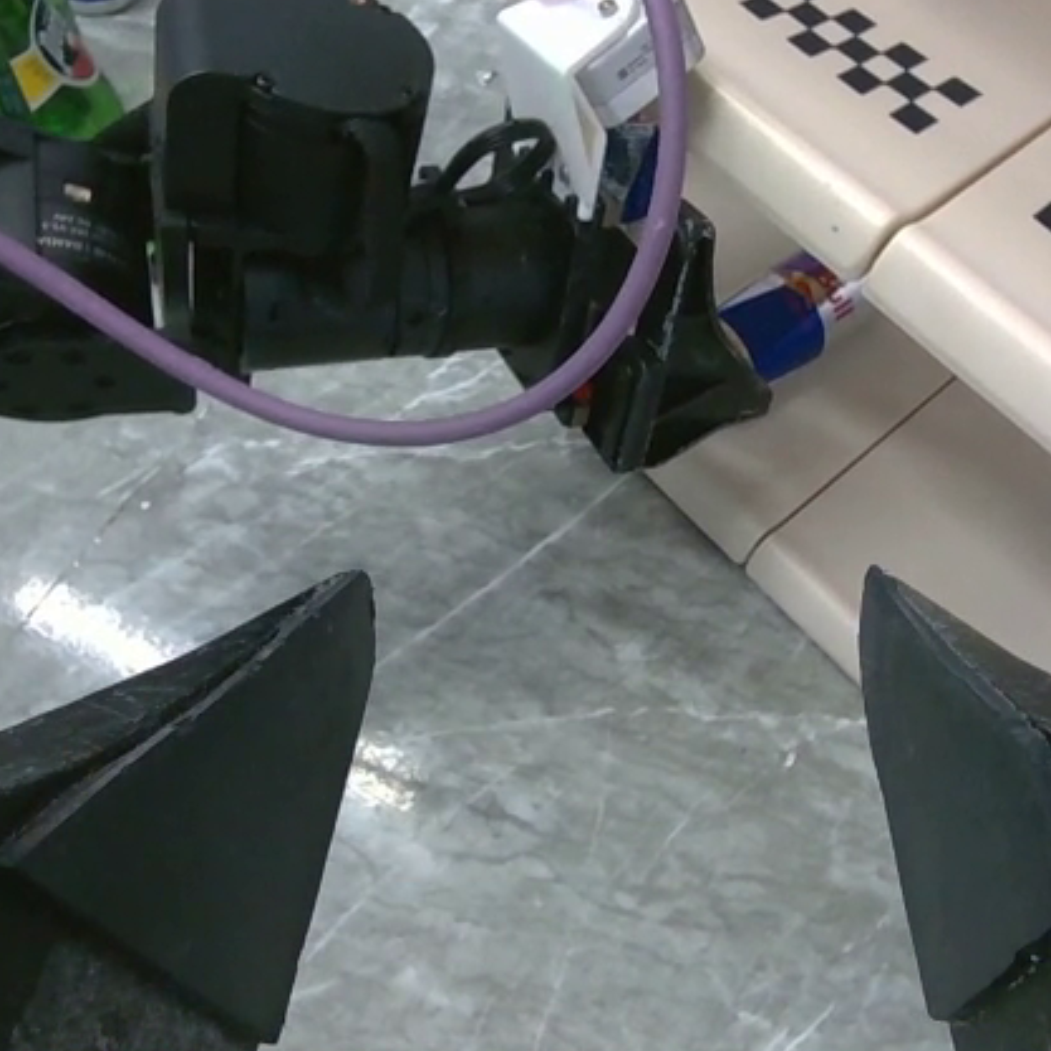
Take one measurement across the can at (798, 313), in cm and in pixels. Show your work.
Real size: about 4.7 cm
Endpoints: (768, 273), (825, 347)
Size in pixels = sqrt((825 - 768)^2 + (347 - 273)^2) = 93 px
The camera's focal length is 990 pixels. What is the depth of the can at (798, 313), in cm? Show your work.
Depth = focal length * real size / size in pixels = 990 * 4.7 / 93 = 50.0 cm
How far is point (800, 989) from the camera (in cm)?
40.2
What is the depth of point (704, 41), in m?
0.34
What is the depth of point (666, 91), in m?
0.28
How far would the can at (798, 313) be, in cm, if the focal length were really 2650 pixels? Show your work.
Depth = focal length * real size / size in pixels = 2650 * 4.7 / 93 = 133.9 cm
